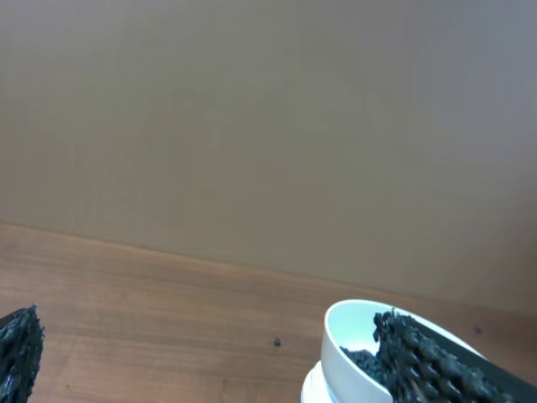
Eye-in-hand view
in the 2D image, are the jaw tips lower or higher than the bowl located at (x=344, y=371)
higher

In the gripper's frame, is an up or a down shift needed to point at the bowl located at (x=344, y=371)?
down

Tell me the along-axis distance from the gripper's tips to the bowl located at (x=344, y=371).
roughly 141 mm

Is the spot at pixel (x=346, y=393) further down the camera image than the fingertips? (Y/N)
Y

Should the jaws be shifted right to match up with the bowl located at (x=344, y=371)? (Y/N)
Y

